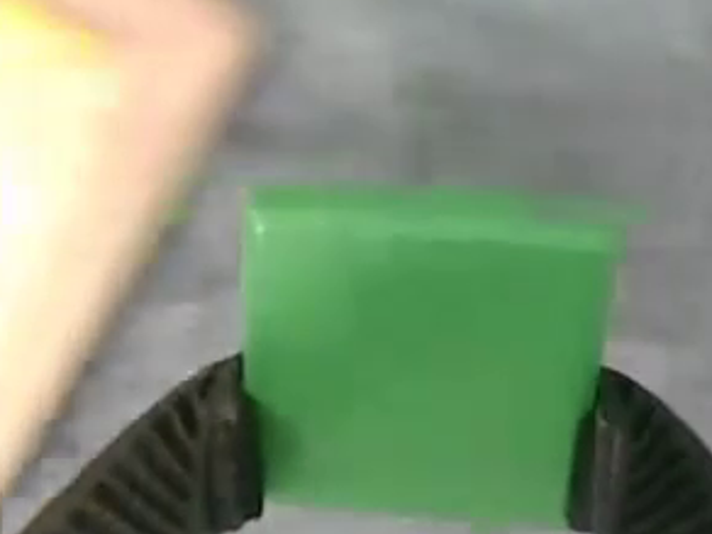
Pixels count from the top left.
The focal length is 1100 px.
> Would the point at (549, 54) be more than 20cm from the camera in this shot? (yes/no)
No
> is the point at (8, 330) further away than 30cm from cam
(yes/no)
No
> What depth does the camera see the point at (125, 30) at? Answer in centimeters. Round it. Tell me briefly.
About 13cm from the camera.
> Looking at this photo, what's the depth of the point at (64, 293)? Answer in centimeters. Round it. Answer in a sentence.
Its depth is about 15cm.
